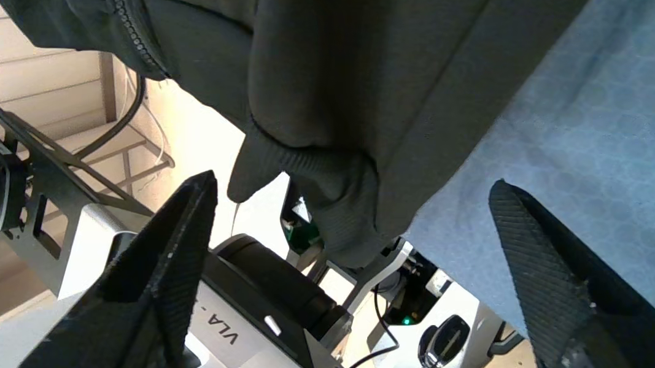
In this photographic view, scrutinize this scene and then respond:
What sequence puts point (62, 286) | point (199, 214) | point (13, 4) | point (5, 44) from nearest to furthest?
1. point (199, 214)
2. point (13, 4)
3. point (62, 286)
4. point (5, 44)

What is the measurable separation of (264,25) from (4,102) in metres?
1.573

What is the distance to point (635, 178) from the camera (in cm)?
12.4

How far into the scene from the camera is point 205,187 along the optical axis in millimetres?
109

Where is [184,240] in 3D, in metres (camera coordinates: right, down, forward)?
(-0.034, 0.013, 0.092)

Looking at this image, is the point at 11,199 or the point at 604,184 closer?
the point at 604,184

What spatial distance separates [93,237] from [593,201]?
1.374ft

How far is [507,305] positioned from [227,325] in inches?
9.30

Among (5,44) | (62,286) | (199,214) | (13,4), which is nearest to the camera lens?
(199,214)

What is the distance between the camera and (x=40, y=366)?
0.060 meters

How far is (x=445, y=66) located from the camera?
12.0 cm

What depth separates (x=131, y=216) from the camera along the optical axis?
1.320ft

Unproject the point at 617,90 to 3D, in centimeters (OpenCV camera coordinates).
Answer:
(8.5, -2.7, 11.7)

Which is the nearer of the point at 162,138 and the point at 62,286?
the point at 62,286

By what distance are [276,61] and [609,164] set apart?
0.110 metres

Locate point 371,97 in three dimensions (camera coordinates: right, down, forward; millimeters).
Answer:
(16, -31, 145)

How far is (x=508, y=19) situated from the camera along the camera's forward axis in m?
0.101

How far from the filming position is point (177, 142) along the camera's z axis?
4.905 ft

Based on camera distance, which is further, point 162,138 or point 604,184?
point 162,138

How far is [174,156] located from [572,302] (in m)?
1.593

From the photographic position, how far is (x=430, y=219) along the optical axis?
0.621ft

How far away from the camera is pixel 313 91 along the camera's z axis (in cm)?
13.2

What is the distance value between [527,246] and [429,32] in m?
0.067
